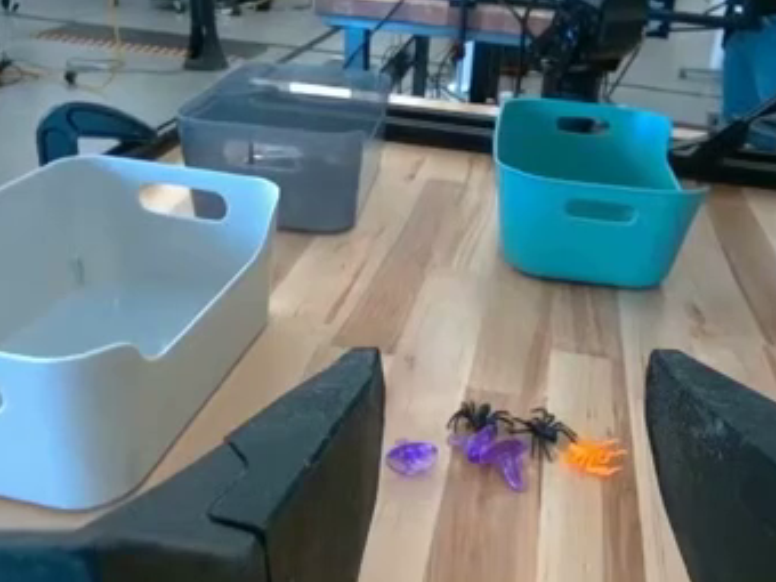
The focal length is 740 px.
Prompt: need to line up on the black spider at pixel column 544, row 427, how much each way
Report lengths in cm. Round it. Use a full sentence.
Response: The sideways and vertical offset from the gripper's axis to the black spider at pixel column 544, row 427 is 3 centimetres right and 15 centimetres down.

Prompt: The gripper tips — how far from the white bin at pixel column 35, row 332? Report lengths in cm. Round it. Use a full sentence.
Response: The Euclidean distance from the gripper fingertips to the white bin at pixel column 35, row 332 is 39 centimetres.

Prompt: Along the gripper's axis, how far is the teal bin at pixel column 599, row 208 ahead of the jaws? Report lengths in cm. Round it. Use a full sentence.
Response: The along-axis distance from the fingertips to the teal bin at pixel column 599, row 208 works out to 37 centimetres.

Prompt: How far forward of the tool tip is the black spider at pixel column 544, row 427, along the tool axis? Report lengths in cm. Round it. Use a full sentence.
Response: The along-axis distance from the fingertips to the black spider at pixel column 544, row 427 works out to 22 centimetres.

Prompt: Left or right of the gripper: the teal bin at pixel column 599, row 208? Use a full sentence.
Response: The teal bin at pixel column 599, row 208 lies to the gripper's right.

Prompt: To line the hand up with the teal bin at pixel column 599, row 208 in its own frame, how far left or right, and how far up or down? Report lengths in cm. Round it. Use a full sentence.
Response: The sideways and vertical offset from the gripper's axis to the teal bin at pixel column 599, row 208 is 8 centimetres right and 8 centimetres down.

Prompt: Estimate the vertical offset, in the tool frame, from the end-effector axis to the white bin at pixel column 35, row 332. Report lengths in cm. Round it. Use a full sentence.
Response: The up/down offset of the white bin at pixel column 35, row 332 from the tool axis, in the gripper's frame, is 12 centimetres down.

